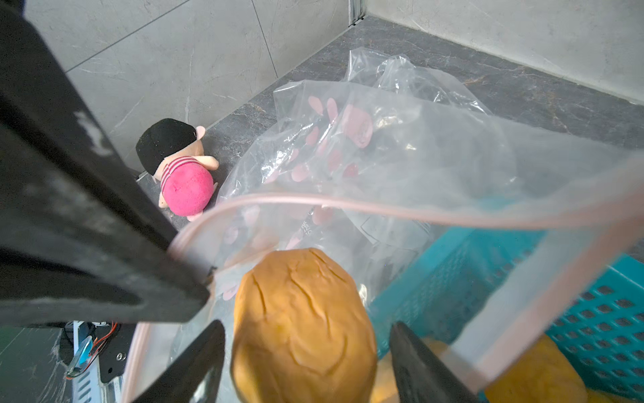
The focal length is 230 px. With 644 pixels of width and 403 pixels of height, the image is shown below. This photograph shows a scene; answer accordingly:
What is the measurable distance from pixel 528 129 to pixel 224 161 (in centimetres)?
50.4

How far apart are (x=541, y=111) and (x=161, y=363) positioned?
51.0cm

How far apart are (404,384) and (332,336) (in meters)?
0.031

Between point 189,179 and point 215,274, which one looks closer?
point 215,274

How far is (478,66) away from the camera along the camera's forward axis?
0.409 m

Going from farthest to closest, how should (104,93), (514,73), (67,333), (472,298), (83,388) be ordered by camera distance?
(104,93), (514,73), (67,333), (83,388), (472,298)

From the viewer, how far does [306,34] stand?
0.594 meters

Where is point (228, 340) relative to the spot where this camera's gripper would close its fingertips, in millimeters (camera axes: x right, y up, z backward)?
(-89, -89, -149)

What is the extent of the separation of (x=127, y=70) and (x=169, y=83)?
70mm

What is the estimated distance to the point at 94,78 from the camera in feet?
1.373

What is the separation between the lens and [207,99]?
1.809 ft

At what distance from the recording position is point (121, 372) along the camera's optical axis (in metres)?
0.297

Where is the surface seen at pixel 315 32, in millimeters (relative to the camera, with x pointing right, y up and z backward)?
(14, 423, -606)

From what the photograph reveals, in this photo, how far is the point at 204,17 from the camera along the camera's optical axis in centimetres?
45.6

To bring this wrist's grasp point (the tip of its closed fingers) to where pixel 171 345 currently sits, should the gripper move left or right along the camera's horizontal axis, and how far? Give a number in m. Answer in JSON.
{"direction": "left", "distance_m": 0.056}

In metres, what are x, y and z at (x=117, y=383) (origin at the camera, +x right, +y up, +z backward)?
(-0.250, -0.220, -0.293)

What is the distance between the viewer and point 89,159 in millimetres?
55

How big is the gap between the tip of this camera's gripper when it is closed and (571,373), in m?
0.214

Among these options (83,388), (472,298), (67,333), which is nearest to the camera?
(472,298)

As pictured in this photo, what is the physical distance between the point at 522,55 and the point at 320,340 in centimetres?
57.2

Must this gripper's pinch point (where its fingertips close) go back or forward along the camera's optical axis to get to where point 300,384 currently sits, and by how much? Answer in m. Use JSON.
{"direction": "back", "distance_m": 0.018}

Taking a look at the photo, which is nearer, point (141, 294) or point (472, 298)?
point (141, 294)

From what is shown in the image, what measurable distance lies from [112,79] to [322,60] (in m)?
0.433

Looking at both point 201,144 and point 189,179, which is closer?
point 189,179

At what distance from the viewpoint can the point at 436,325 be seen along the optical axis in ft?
0.800

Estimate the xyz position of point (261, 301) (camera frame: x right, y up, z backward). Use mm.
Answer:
(-19, -36, -88)

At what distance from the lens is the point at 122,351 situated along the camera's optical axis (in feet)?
1.017
